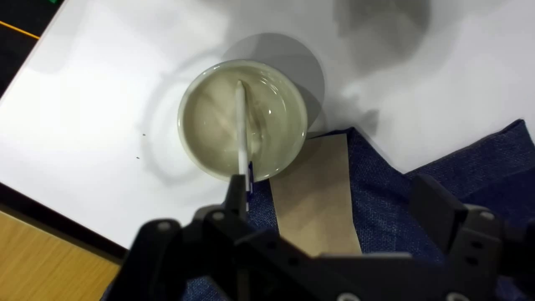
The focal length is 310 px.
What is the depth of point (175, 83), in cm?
33.7
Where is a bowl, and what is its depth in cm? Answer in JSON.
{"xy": [277, 122], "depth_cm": 33.8}
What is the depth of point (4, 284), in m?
0.41
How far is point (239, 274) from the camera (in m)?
0.10
